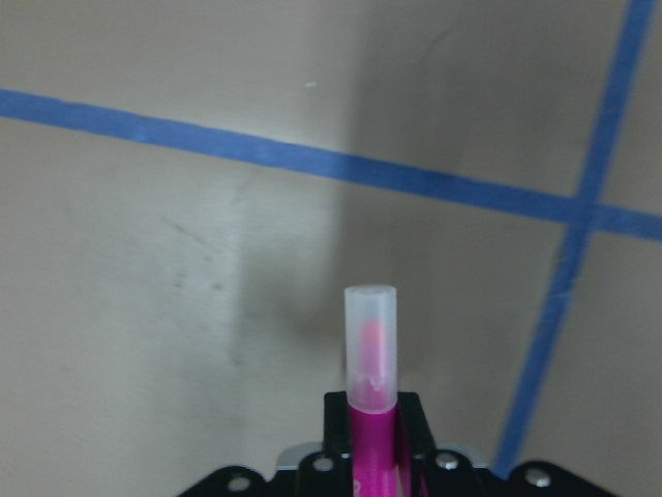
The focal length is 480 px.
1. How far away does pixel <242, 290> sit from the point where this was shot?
18.6 centimetres.
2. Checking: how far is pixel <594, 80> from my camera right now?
17.6 centimetres.
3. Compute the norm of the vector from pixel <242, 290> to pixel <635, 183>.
15.6 centimetres.
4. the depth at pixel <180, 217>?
18.1 centimetres.
